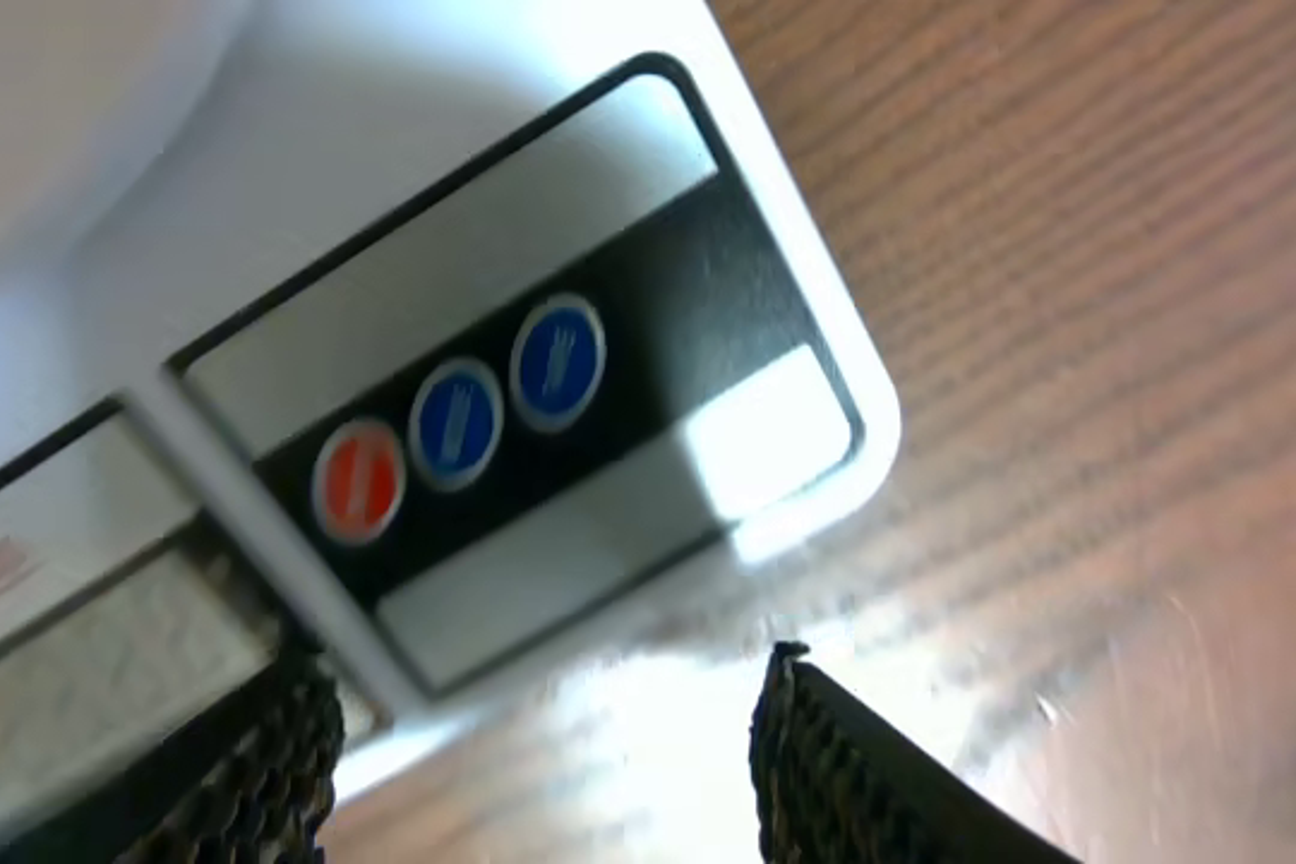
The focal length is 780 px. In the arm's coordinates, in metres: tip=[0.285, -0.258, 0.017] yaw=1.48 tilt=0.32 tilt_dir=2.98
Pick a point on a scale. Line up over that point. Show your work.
Scale: pixel (543, 409)
Spot straight below the gripper: (544, 676)
Gap right in the image ≈ 0.000 m
Gap up in the image ≈ 0.037 m
Image right, in the arm's axes = (cos(yaw), sin(yaw)) = (cos(1.48), sin(1.48)) = (0.091, 0.996)
Image up, in the arm's axes = (-sin(yaw), cos(yaw)) = (-0.996, 0.091)
Move = gap right · image right + gap up · image up = 0.000 · (0.091, 0.996) + 0.037 · (-0.996, 0.091) = (-0.037, 0.003) m
Target = tip + move = (0.285, -0.258) + (-0.037, 0.003) = (0.248, -0.255) m
Distance to move = √((-0.037)² + 0.003²) = 0.037 m
Already lined up (within 0.02 m)? 0.037 ≥ 0.02, so no
